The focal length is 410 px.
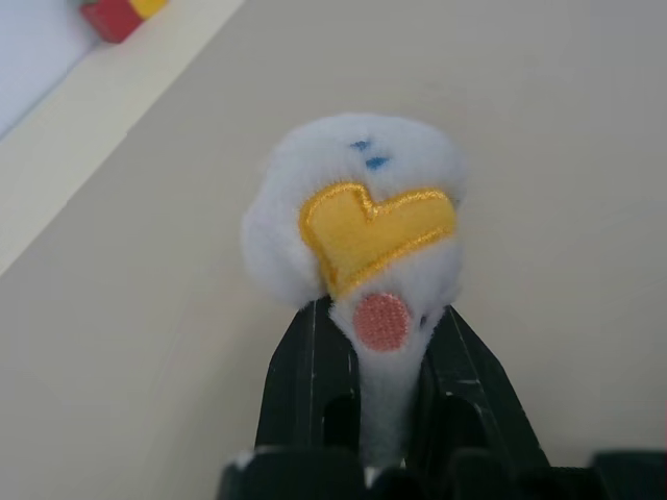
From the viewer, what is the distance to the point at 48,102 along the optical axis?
1.766ft

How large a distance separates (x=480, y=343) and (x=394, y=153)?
0.130 feet

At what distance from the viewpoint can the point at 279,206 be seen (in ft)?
0.263

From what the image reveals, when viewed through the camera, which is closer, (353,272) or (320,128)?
(353,272)

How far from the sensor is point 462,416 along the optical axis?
0.199ft

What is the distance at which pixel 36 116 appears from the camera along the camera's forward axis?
20.86 inches

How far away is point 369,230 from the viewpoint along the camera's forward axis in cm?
7.1

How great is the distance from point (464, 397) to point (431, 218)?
3.0cm

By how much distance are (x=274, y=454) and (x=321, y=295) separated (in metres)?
0.033

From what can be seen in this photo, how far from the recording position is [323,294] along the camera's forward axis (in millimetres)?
80

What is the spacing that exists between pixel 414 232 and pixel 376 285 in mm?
12

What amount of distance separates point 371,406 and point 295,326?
20 mm

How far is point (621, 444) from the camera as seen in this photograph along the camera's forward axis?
126 mm

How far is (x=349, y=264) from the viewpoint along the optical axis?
71 mm

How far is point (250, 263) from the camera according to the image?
87 millimetres

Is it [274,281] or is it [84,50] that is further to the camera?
[84,50]

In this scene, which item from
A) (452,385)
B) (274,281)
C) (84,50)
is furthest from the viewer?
(84,50)

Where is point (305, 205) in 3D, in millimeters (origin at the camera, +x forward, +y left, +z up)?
(77, 5, 9)

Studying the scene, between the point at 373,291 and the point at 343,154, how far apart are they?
0.099 feet

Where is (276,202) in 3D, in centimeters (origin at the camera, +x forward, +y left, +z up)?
(8.1, 1.1, 1.0)

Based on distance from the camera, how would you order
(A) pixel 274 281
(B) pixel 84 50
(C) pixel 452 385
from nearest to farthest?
(C) pixel 452 385 → (A) pixel 274 281 → (B) pixel 84 50

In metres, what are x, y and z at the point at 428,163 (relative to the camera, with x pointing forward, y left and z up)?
(0.082, -0.019, 0.018)

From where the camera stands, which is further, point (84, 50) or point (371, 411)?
point (84, 50)
